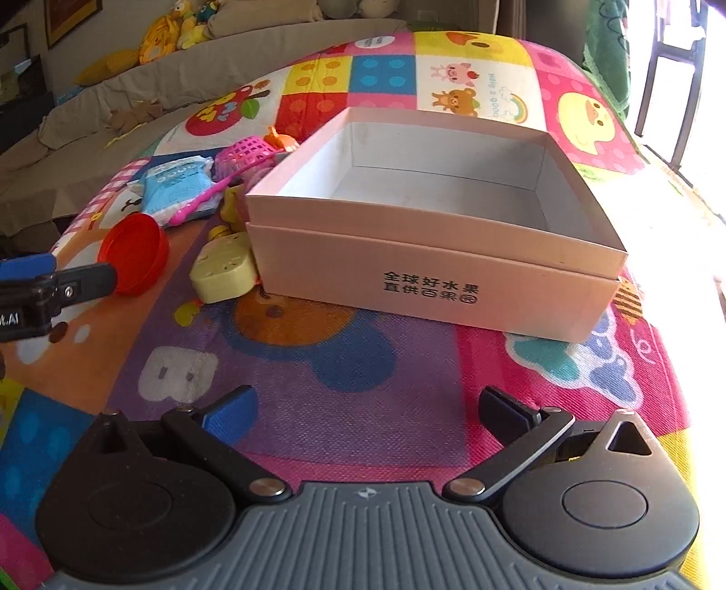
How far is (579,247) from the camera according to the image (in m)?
0.129

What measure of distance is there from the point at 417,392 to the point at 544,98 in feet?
1.691

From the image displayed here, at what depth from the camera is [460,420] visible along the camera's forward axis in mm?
149

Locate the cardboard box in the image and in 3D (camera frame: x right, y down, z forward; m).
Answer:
[431,286], at (0.033, -0.011, 0.173)

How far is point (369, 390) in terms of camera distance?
16.2 centimetres

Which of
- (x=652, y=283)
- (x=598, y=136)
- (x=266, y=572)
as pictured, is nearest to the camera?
(x=266, y=572)

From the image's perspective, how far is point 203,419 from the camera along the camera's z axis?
9.0 centimetres

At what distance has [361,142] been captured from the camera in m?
0.313

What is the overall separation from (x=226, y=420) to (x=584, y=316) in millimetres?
172

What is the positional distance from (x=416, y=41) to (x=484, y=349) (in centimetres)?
54.5

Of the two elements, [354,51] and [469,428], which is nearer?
[469,428]

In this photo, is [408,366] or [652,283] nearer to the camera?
[408,366]

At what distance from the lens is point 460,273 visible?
0.530 ft

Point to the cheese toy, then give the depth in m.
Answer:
[223, 272], 0.177 m

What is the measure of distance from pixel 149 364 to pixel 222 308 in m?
0.059

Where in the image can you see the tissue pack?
(177, 182)

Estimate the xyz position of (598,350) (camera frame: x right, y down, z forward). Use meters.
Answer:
(0.142, 0.027, 0.171)

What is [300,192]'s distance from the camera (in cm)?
22.0

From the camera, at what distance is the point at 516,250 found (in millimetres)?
143

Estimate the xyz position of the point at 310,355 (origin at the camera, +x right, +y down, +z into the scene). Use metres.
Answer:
(-0.030, 0.025, 0.177)

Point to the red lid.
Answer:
(136, 254)
